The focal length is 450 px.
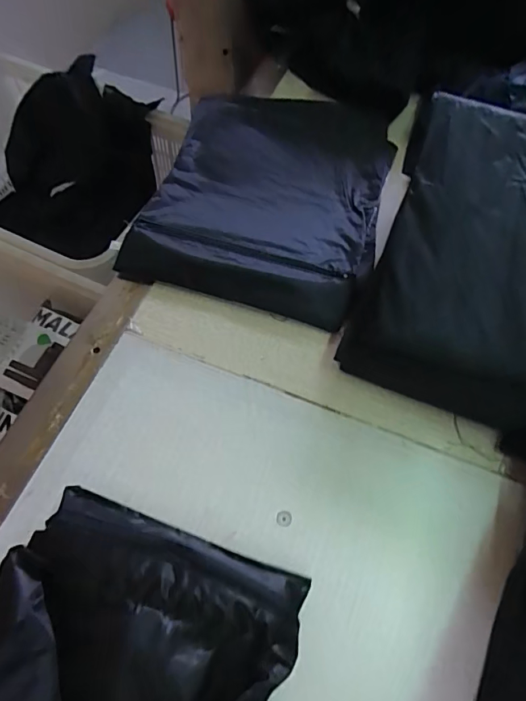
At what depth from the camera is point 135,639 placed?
13.24 inches

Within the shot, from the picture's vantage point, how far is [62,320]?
1.034 meters

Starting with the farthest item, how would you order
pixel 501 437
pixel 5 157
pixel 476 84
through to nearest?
pixel 5 157 > pixel 476 84 > pixel 501 437

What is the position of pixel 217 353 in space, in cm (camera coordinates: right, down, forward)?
(-5.0, 0.3, 48.9)

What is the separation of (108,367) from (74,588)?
21.1 centimetres

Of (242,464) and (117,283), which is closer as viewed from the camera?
(242,464)

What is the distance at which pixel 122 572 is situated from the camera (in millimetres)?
351

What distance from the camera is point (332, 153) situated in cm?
67.7

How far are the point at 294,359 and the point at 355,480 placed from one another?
5.50 inches

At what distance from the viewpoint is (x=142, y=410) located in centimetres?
45.8

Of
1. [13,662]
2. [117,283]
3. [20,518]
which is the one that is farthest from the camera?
[117,283]

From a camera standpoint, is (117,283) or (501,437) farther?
(117,283)

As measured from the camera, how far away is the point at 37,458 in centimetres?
43.2

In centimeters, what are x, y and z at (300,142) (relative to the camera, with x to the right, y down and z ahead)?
(5.8, -31.6, 68.1)

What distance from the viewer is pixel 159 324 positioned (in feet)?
1.644

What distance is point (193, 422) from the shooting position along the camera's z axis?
45.4 cm

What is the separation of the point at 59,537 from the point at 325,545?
0.228 metres

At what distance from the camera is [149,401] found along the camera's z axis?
1.514 feet

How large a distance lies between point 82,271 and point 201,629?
86.9 cm

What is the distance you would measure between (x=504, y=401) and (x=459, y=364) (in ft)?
0.196

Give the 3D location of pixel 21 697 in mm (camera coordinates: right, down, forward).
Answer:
(-168, 242, 312)

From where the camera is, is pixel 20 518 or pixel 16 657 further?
pixel 20 518

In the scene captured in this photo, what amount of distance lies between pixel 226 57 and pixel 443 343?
3.504ft
